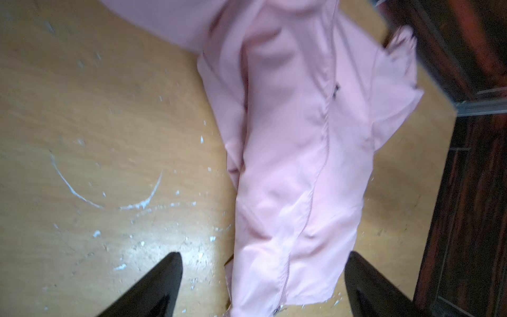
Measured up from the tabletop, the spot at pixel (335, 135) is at 4.4 cm.
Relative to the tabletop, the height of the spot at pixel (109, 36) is 0.0 cm.
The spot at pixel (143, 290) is 17.6 cm above the tabletop.
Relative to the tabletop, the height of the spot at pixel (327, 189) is 4.6 cm.
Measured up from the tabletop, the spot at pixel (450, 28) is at 6.3 cm.
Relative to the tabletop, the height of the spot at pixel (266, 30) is 6.7 cm.
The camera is 24.9 cm above the tabletop.
